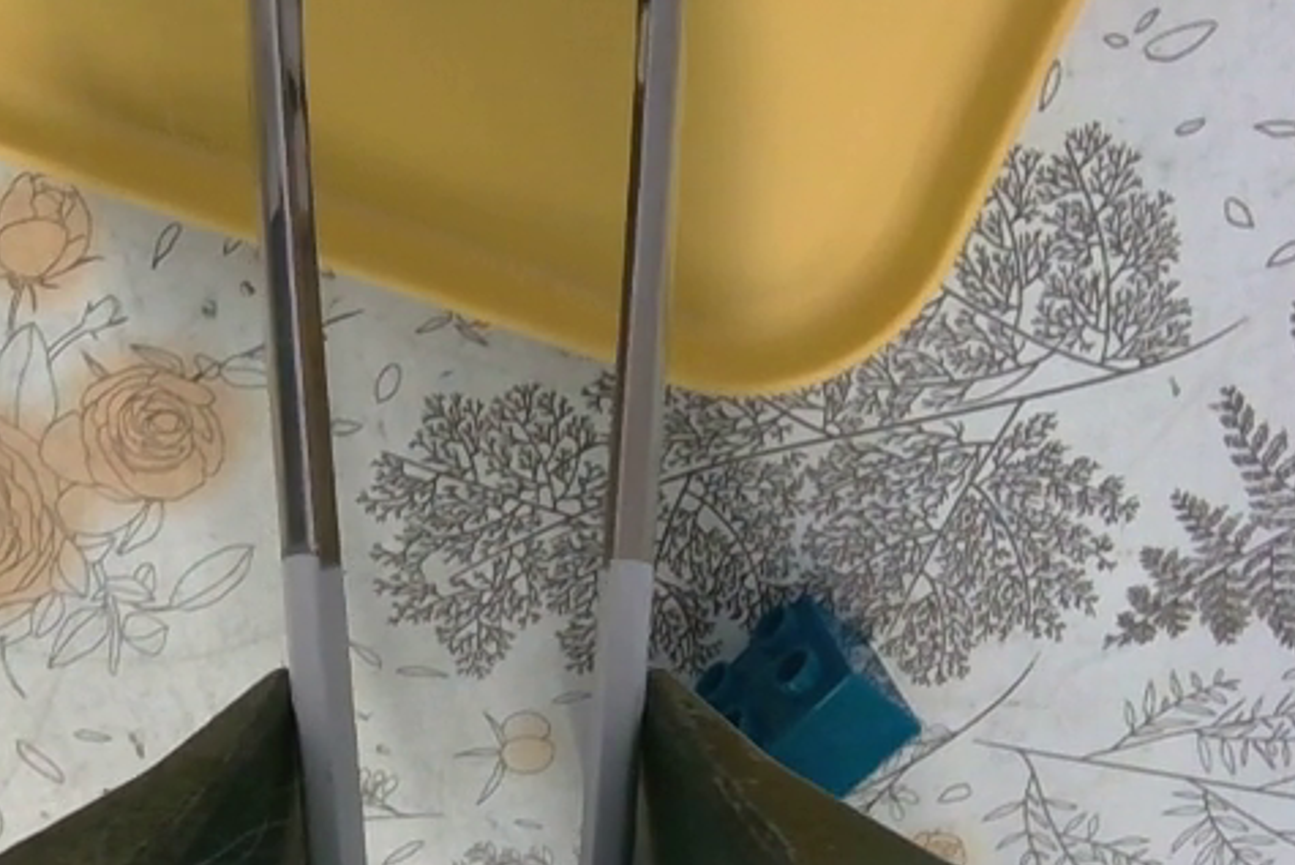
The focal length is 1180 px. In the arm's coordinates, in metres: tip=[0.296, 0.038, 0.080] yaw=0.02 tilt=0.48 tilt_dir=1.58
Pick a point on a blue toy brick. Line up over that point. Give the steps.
Blue toy brick: at (805, 694)
Going straight down, the gripper lands at: (471, 486)
Error right in the picture ≈ 0.059 m
Error up in the picture ≈ -0.030 m
Picture right, in the arm's axes = (cos(yaw), sin(yaw)) = (cos(0.02), sin(0.02)) = (1.000, 0.020)
Picture up, in the arm's axes = (-sin(yaw), cos(yaw)) = (-0.020, 1.000)
Move = error right × picture right + error up × picture up = 0.059 × (1.000, 0.020) + (-0.030) × (-0.020, 1.000) = (0.060, -0.029) m
Target = tip + move = (0.296, 0.038) + (0.060, -0.029) = (0.356, 0.009) m
Length of the move = √(0.060² + (-0.029)²) = 0.067 m
Lined up before the move (within 0.02 m)? 0.067 ≥ 0.02, so no
